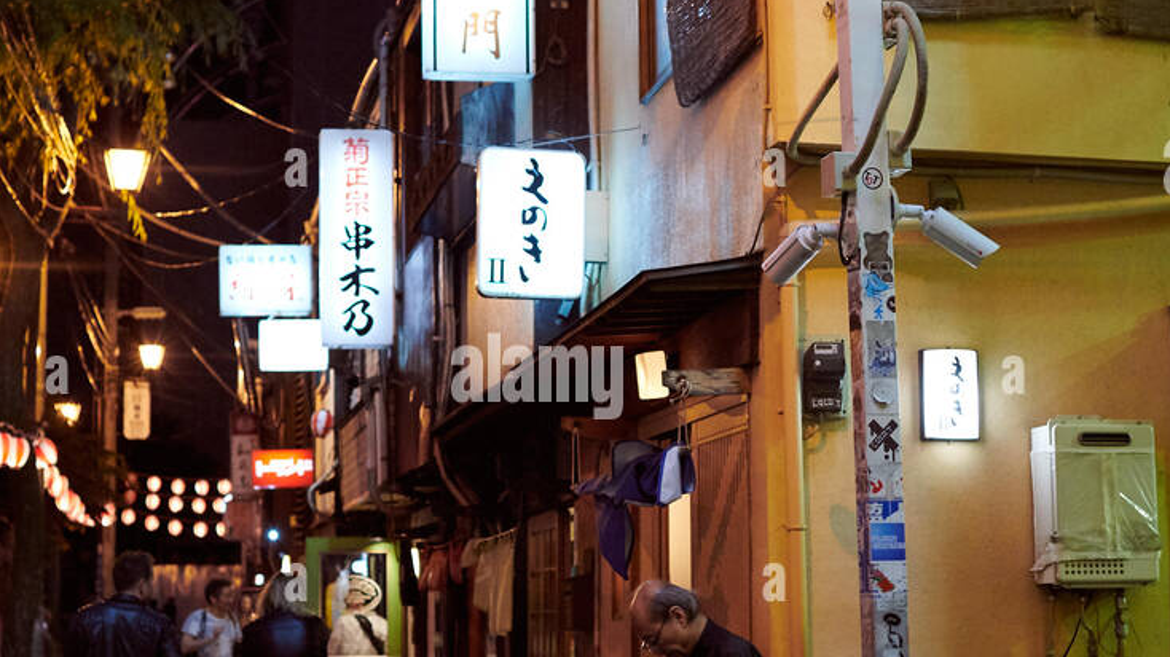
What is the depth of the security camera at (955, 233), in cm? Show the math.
Opposite edges: (922, 211), (992, 256)
True span ≈ 35.4 cm
Apparent span = √((992 - 922)² + (256 - 211)²) = 83 px
Focal length ≈ 1760 px
Distance = focal length · true span / apparent span = 1760 · 35.4 / 83 = 750.7 cm
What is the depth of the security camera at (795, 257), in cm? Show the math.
Opposite edges: (830, 221), (771, 283)
True span ≈ 37.8 cm
Apparent span = √((830 - 771)² + (283 - 221)²) = 86 px
Distance = focal length · true span / apparent span = 1760 · 37.8 / 86 = 773.6 cm
